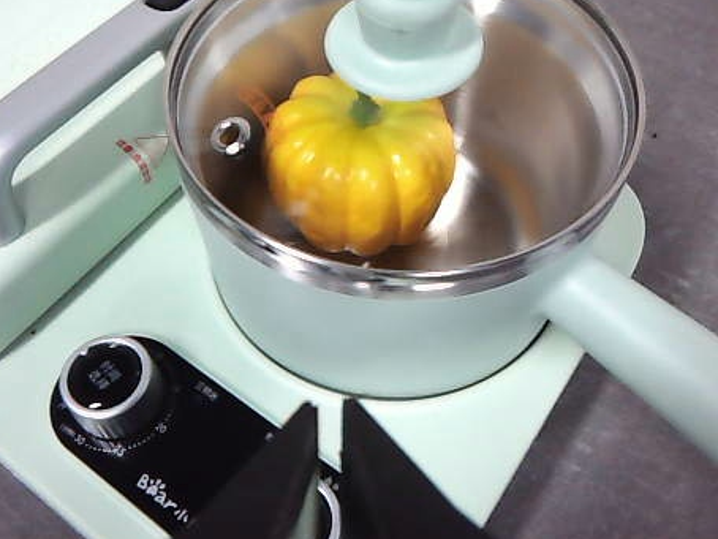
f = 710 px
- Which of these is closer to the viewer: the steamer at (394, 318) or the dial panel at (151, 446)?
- the steamer
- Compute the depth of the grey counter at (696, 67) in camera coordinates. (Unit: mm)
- about 452 mm
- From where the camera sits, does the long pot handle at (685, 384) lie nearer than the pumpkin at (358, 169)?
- yes
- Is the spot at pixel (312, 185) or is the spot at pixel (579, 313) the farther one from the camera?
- the spot at pixel (312, 185)
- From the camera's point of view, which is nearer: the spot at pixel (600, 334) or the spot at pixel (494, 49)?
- the spot at pixel (600, 334)
